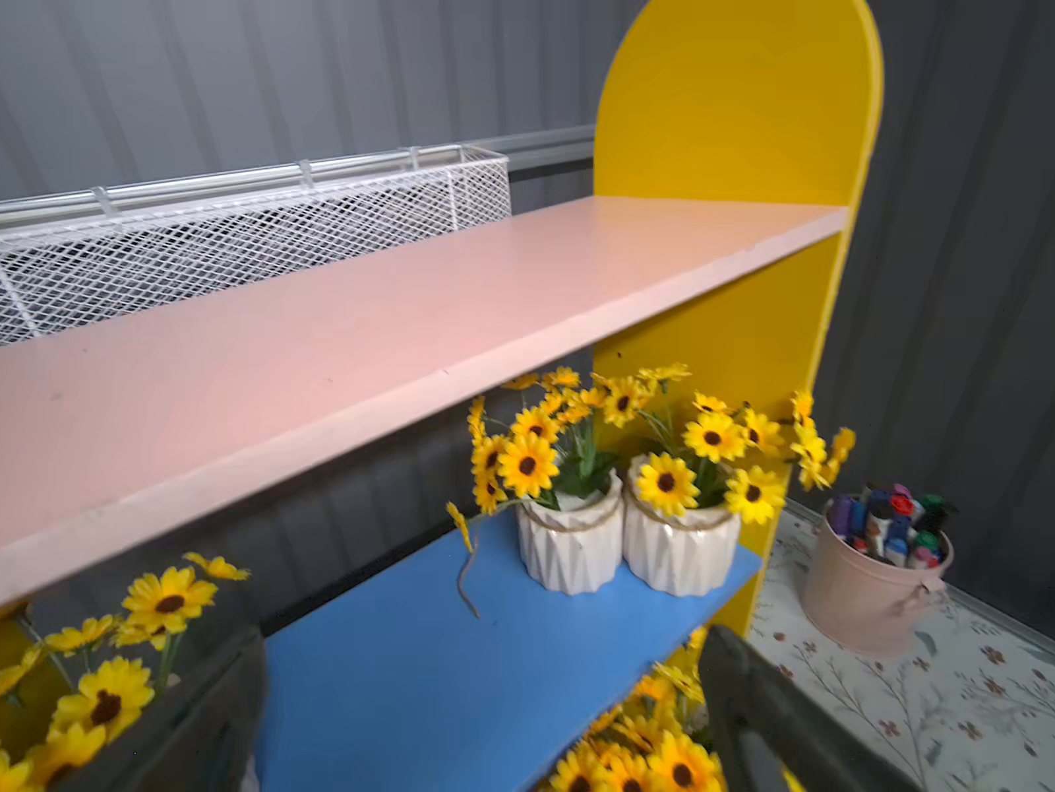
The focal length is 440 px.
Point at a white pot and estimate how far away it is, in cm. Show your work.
Pixel: (680, 551)
Edge pixels: (627, 507), (728, 572)
Span in the image = √((728 - 627)² + (572 - 507)²) = 120 px
Physical span ≈ 9.0 cm
Depth = focal length · physical span / span in the image = 440 · 9.0 / 120 = 33.0 cm
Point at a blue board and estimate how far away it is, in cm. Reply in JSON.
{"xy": [417, 697], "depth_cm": 31.8}
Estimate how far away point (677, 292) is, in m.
0.194
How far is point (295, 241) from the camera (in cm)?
31.4
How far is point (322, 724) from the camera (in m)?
0.309
